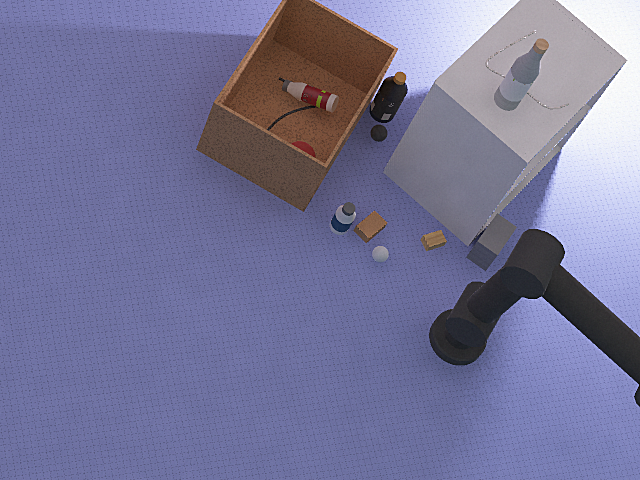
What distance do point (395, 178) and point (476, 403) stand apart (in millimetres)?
600

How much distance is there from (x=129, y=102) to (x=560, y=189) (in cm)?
110.5

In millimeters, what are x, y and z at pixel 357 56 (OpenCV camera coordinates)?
(92, -452, 4278)

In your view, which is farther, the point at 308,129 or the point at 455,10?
the point at 455,10

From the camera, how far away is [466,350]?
4078mm

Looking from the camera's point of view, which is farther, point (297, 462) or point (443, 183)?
point (443, 183)

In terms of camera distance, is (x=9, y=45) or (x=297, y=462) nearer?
(x=297, y=462)

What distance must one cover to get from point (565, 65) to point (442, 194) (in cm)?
42.8

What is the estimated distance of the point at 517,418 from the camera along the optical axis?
4070 millimetres

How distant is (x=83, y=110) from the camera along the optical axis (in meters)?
4.156

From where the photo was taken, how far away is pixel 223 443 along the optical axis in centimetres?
385.9

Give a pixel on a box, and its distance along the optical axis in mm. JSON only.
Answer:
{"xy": [370, 226], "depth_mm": 4177}

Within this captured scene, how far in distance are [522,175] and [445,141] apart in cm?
21.8

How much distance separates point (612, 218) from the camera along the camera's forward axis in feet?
14.422

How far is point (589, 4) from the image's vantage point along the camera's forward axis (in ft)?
15.407

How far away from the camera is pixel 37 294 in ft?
12.830

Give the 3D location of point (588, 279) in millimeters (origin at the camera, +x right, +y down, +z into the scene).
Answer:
(663, 98, 4295)

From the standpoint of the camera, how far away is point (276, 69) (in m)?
4.344
